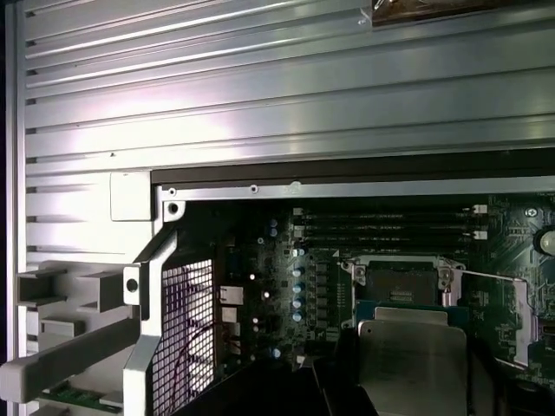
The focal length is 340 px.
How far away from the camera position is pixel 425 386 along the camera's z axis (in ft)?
0.480

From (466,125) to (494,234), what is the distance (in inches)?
3.63

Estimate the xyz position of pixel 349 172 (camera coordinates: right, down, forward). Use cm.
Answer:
(3.4, -2.0, 16.0)

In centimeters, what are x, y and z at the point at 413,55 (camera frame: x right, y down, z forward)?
(11.9, -13.8, 29.7)

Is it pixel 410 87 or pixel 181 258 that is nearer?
pixel 181 258

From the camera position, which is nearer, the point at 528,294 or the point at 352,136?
the point at 528,294

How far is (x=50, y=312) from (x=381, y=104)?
1.462 feet

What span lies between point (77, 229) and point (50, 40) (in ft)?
0.814

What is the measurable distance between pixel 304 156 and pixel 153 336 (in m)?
0.202

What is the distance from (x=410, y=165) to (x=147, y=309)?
0.171 meters

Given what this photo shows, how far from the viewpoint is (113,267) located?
1.284 feet

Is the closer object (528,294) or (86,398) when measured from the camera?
(528,294)

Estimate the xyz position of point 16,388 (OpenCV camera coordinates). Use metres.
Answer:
(-0.194, 0.130, 0.255)

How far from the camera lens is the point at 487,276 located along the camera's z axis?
10.31 inches

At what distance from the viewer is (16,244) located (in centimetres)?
44.6

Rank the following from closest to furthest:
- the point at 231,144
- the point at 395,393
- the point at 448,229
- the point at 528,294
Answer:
the point at 395,393
the point at 528,294
the point at 448,229
the point at 231,144

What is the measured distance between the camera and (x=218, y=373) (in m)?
0.301

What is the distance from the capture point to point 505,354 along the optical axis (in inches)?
10.09

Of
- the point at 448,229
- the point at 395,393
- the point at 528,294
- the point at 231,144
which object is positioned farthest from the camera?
the point at 231,144

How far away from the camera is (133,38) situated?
1.292 ft

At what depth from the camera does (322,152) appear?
0.320 metres

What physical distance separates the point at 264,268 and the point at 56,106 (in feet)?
1.118

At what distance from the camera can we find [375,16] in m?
0.305
